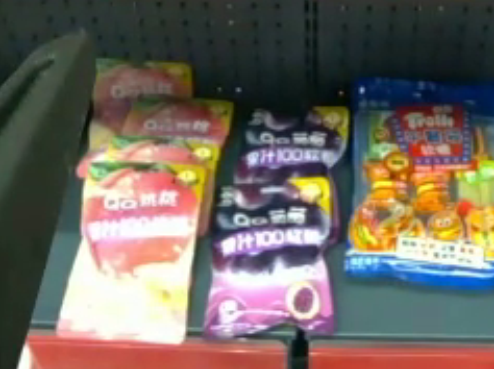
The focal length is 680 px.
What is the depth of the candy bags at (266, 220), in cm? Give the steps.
True span ≈ 11.7 cm
Opposite edges: (214, 216), (339, 226)
Apparent span = √((339 - 214)² + (226 - 216)²) = 125 px
Distance from the camera = focal length × true span / apparent span = 680 × 11.7 / 125 = 63.6 cm
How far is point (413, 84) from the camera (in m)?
0.72
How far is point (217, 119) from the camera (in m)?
0.71
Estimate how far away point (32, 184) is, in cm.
9.4
